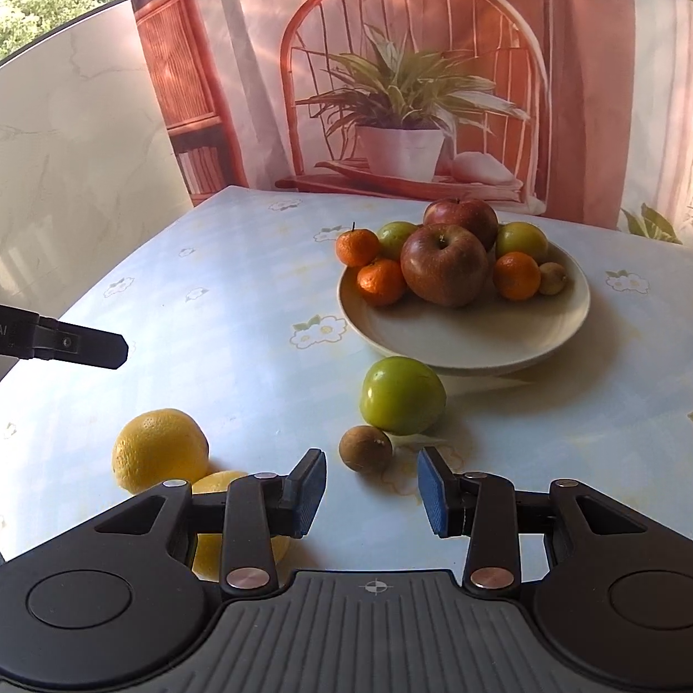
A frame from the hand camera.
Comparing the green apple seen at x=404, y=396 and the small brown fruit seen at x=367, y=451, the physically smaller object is the small brown fruit.
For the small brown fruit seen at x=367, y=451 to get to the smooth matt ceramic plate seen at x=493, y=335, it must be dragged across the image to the right.
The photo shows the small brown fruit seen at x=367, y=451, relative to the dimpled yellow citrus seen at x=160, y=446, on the right.
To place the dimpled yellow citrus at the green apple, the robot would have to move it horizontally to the right in the image.
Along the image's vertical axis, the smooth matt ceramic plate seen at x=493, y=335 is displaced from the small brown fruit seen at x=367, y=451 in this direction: up.
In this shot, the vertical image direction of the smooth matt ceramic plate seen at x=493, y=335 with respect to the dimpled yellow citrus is up.
